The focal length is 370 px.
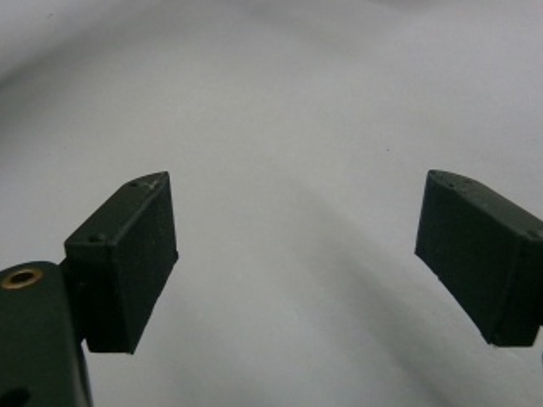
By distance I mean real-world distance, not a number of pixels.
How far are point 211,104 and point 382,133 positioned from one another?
0.108 m

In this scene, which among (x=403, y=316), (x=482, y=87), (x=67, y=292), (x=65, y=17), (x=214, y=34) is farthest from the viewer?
(x=65, y=17)

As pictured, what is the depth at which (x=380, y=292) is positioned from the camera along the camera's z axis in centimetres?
14.3

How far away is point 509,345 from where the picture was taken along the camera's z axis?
7.7 cm

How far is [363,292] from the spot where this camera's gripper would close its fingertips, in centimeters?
5.1

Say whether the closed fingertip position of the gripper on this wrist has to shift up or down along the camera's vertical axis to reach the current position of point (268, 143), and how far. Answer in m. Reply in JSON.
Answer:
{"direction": "up", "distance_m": 0.039}

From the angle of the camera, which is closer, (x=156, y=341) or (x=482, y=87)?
(x=156, y=341)

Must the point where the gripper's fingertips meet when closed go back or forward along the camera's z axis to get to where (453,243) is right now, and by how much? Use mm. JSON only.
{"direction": "back", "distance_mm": 23}

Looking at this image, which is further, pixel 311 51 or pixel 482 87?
pixel 311 51

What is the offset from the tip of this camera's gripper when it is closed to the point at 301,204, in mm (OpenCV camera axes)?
(5, -6, 62)

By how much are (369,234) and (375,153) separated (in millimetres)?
44

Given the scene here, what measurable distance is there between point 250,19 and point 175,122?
10.4 cm

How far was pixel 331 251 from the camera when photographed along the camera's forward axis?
15.7cm

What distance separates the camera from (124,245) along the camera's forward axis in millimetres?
73

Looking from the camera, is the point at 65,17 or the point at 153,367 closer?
the point at 153,367

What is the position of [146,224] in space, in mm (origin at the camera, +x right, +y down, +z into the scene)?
(-29, 5, 84)

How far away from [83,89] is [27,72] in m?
0.087

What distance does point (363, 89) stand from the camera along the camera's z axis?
0.664 ft

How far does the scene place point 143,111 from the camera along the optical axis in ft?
0.811

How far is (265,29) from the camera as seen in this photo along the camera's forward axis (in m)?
0.259

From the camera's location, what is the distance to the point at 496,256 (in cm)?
7.6

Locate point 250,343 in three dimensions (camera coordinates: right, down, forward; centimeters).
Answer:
(-0.8, 5.6, 14.6)

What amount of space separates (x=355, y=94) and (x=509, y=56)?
0.258ft

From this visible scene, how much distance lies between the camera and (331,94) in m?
0.207

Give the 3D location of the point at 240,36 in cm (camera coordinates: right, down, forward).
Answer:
(-2.2, -12.0, 26.3)

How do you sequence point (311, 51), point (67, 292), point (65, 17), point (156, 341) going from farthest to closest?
point (65, 17), point (311, 51), point (156, 341), point (67, 292)

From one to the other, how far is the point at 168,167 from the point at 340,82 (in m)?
0.109
